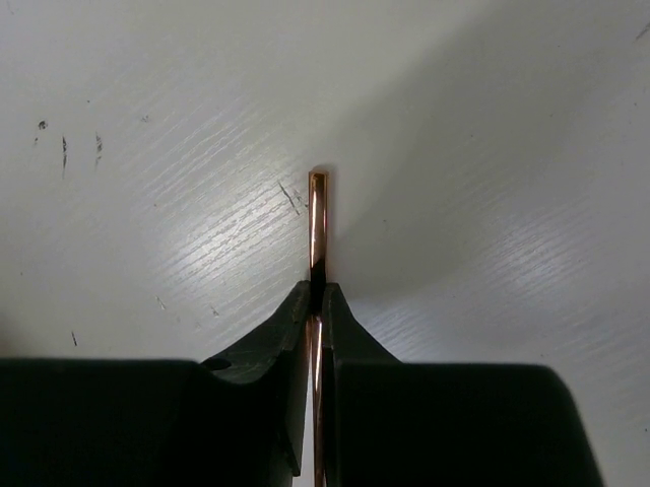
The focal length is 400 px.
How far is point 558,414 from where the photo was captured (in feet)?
0.101

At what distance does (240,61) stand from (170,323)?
104 mm

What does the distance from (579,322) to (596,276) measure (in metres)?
0.018

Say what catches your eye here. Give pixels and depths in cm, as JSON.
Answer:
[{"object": "chopstick", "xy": [318, 213], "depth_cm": 14.0}]

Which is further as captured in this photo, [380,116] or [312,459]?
[312,459]

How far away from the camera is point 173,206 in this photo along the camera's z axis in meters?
0.146

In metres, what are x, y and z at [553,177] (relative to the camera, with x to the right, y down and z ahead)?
(0.072, -0.021, 0.129)

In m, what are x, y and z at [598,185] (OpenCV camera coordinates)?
(0.086, -0.018, 0.129)

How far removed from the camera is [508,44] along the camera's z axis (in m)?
0.119

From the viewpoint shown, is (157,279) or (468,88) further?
(157,279)

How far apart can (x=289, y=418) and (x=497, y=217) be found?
0.317ft

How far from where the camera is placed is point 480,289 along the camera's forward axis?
14.4 centimetres

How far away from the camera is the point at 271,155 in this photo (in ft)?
0.449

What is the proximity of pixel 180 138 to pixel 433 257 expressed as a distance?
0.322 feet

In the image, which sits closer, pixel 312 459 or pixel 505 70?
pixel 505 70

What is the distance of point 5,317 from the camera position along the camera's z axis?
6.65 inches

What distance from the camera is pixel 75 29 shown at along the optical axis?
0.130 meters

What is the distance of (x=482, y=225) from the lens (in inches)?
5.38
